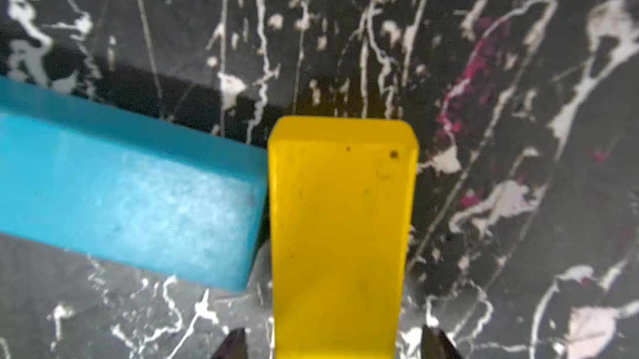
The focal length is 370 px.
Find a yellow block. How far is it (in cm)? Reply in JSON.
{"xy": [340, 164], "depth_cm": 7.3}
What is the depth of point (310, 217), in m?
0.076
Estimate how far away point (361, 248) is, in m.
0.078
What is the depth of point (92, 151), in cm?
7.6
